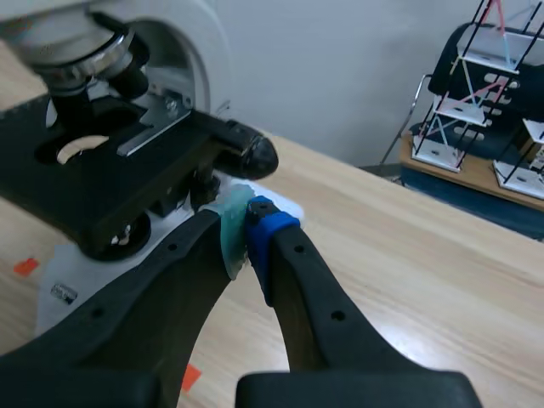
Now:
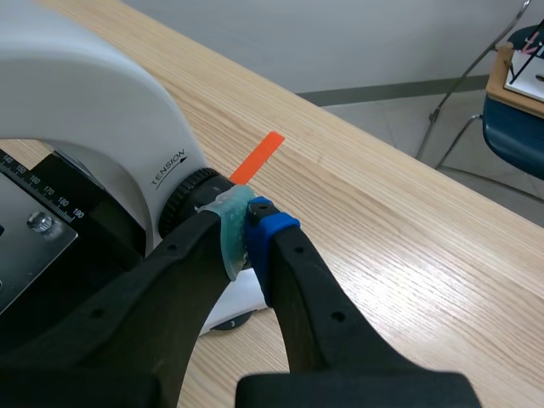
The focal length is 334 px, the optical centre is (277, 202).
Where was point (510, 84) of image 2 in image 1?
[415, 155]
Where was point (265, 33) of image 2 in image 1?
hidden
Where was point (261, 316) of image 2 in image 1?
hidden
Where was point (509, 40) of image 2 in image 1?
[409, 129]
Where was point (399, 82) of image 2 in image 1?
hidden
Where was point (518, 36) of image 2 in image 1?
[414, 127]
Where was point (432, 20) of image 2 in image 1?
[353, 119]
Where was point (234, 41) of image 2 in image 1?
hidden
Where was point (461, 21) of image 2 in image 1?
[374, 121]
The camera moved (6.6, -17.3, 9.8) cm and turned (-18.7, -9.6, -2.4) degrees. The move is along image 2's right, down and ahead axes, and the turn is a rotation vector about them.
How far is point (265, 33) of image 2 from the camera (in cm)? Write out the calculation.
Same point in image 1: hidden, so can't triangulate
Depth ~ 103.6 cm
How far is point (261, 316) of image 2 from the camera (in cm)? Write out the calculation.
Same point in image 1: hidden, so can't triangulate
Depth ~ 30.9 cm
